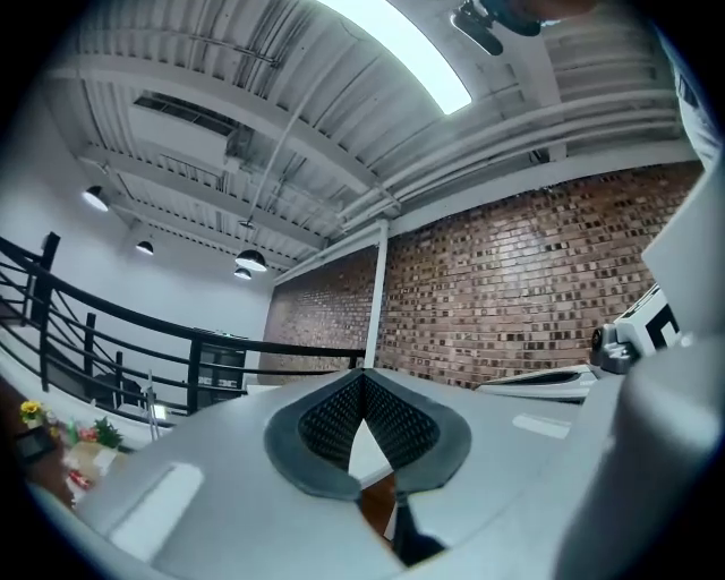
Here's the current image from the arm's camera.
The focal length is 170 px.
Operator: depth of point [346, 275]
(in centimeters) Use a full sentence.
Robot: From the look of it, point [346, 275] is 274 centimetres from the camera.
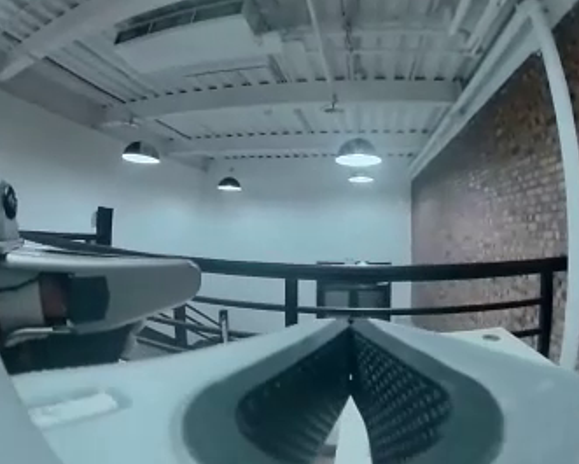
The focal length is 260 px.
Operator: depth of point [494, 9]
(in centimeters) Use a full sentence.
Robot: From the look of it, point [494, 9] is 101 centimetres from the camera.
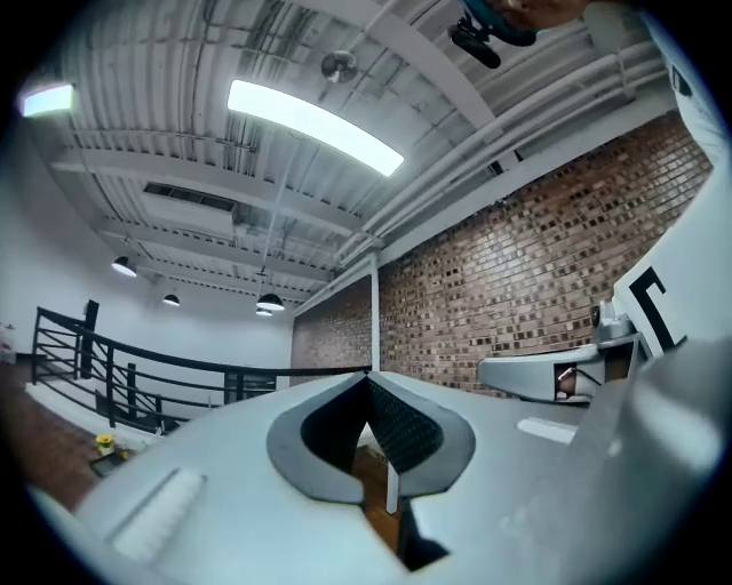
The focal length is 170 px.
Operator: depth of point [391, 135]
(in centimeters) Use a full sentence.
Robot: From the look of it, point [391, 135] is 132 centimetres from the camera.
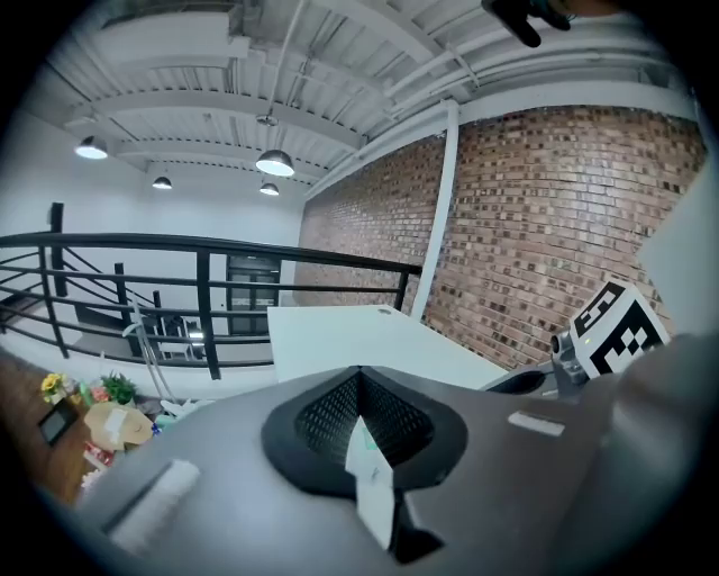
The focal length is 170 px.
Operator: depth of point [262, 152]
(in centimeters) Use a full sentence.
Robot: From the look of it, point [262, 152] is 316 centimetres from the camera.
